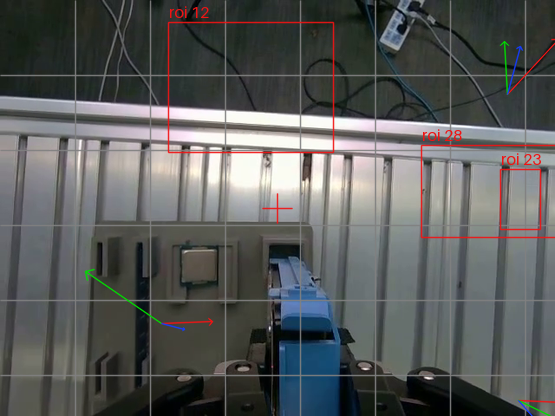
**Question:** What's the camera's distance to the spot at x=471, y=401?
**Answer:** 9.7 cm

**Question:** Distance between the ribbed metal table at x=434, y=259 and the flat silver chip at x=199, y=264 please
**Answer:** 23.0 cm

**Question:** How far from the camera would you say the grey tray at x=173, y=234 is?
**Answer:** 32.5 cm

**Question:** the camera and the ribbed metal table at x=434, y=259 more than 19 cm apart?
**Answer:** yes

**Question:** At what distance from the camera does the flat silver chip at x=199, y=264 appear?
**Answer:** 31.7 cm

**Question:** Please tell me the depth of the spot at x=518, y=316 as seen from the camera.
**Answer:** 34.1 cm

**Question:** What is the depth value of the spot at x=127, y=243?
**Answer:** 32.5 cm

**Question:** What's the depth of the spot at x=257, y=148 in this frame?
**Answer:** 34.0 cm

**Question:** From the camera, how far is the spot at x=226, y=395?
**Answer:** 9.5 cm

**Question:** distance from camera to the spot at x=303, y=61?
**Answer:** 119.5 cm

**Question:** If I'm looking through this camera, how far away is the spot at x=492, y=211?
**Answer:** 34.3 cm

